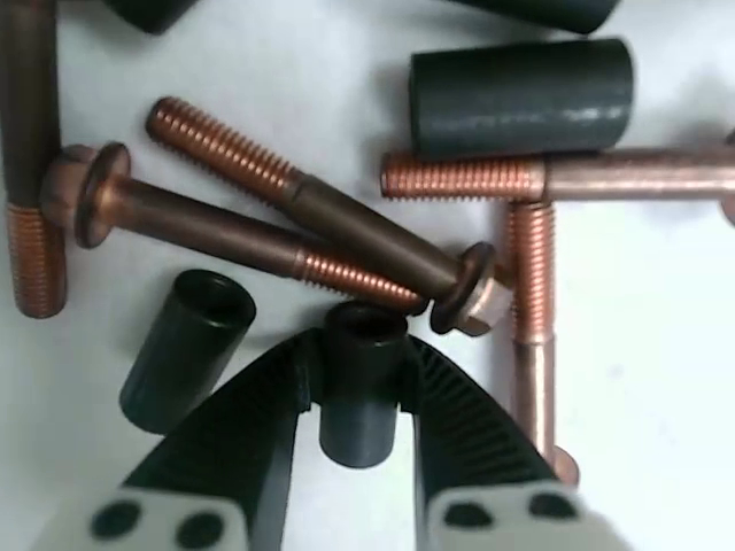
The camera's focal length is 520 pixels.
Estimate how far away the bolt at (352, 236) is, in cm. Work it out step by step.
Actual span ~ 5.9 cm
Endpoints: (209, 169), (507, 308)
Span in pixels = sqrt((507 - 209)**2 + (308 - 169)**2) = 329 px
Distance = focal length * actual span / span in pixels = 520 * 5.9 / 329 = 9.3 cm
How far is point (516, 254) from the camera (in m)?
0.100
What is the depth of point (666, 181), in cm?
8.6
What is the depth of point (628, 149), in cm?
8.7
